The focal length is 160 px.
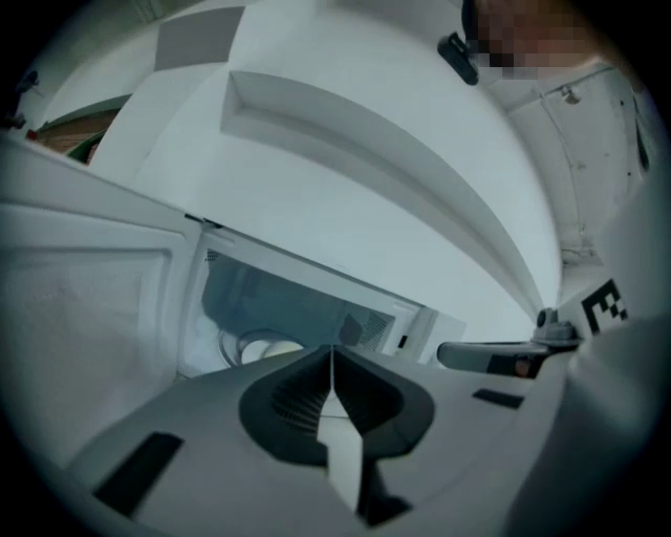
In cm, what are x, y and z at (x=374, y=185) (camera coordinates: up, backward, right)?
(29.2, -51.0, 13.5)

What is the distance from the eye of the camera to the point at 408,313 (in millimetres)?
226

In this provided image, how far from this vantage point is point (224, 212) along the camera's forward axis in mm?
405

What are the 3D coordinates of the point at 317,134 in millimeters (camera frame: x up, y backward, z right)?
(465, -453, -67)

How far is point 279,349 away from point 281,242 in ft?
0.989

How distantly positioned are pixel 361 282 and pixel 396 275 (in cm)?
38.3

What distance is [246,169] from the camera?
411 millimetres

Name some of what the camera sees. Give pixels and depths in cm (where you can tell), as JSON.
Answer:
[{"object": "plate", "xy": [261, 345], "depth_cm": 24.9}, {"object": "open door", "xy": [84, 304]}]

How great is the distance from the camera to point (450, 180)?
46.4 centimetres

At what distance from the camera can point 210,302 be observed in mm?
269

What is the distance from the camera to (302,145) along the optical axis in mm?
446

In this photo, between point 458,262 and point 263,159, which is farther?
point 458,262

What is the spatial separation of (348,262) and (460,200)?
0.548 metres

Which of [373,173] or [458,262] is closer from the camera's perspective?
[373,173]

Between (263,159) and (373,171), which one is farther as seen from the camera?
(373,171)

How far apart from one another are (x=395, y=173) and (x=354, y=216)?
255 mm

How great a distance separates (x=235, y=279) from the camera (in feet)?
1.131

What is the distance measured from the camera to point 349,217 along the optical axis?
49.4 cm
